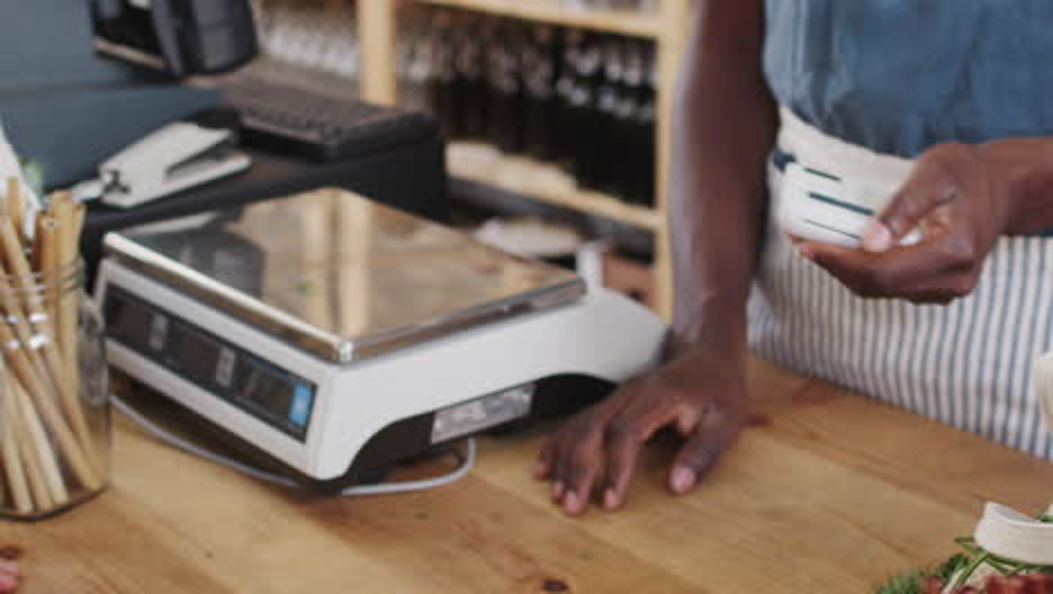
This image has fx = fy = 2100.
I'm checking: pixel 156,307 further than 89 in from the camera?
No.
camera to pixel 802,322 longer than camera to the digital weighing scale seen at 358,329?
Yes.
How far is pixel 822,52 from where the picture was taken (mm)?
It's roughly 1619 mm from the lens.
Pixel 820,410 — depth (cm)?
I'd estimate 159.3 cm.
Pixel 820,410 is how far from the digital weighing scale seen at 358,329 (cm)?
Best guess: 37.6 cm.
